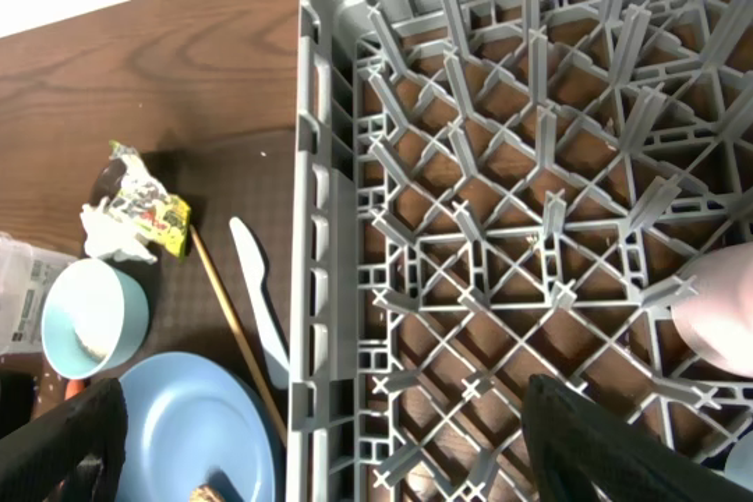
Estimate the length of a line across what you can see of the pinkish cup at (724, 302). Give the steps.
Actual span ≈ 6.8 cm
Edges: (724, 248), (724, 370)
Span in the image = 370 − 248 = 122 px
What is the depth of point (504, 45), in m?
0.37
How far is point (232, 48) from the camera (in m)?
0.51
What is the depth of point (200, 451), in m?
0.41
